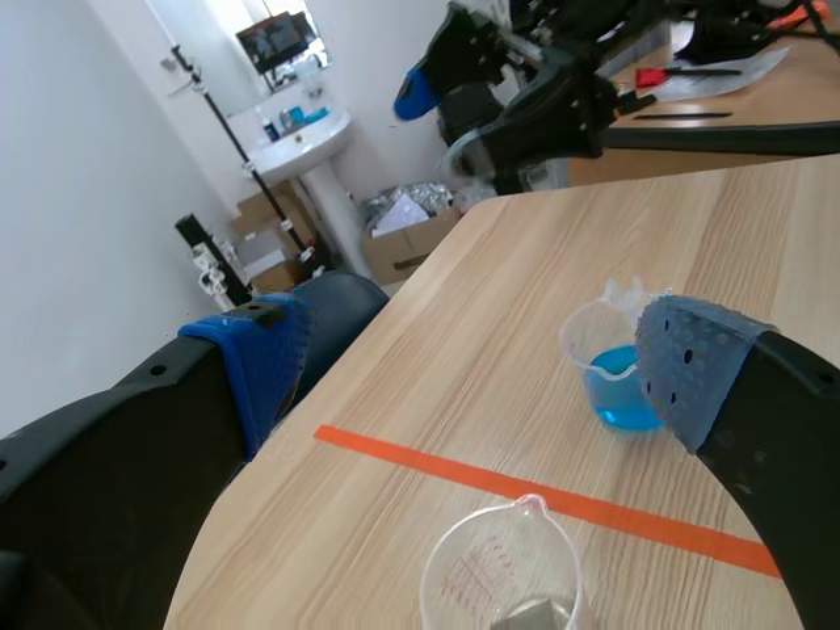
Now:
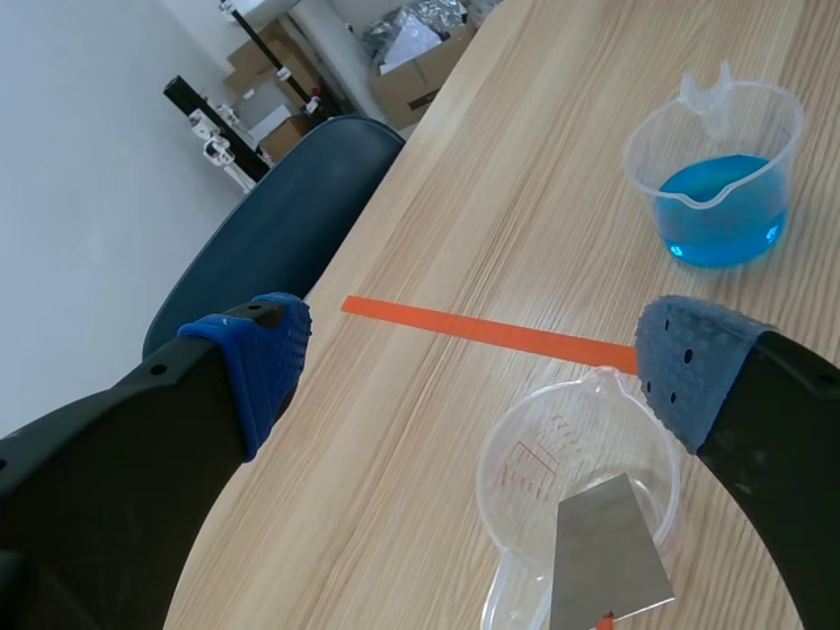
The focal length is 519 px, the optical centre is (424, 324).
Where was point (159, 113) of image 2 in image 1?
[166, 242]
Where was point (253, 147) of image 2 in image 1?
[245, 283]
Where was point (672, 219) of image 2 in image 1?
[598, 389]
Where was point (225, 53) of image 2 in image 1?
[235, 199]
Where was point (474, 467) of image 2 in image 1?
[419, 590]
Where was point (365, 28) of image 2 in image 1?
[364, 198]
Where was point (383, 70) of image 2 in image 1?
[375, 233]
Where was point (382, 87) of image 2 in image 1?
[372, 247]
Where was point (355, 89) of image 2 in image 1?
[347, 246]
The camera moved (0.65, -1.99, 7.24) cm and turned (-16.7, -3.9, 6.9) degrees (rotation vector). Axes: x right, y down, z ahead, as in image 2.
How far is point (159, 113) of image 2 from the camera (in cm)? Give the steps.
In image 1: (166, 242)
Lens distortion: small
Corrected for the turn = (166, 242) rotated by (16.7, 3.9, -6.9) degrees = (172, 113)
Disparity in x = 172 - 159 = 13 px
Pixels from centre = 172 - 424 = -252 px
Depth = (focal length * move right - pixels from centre * move ahead) / disparity = (519 * 0.65 - (-252) * 7.24) / 13 = (337.35 - (-1824.48)) / 13 = 2161.83 / 13 = 166.3 cm
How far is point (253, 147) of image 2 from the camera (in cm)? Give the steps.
In image 1: (245, 283)
Lens distortion: small
Corrected for the turn = (245, 283) rotated by (16.7, 3.9, -6.9) degrees = (261, 147)
Disparity in x = 261 - 253 = 8 px, too small to triangulate
Estimated depth ≈ 188.9 cm
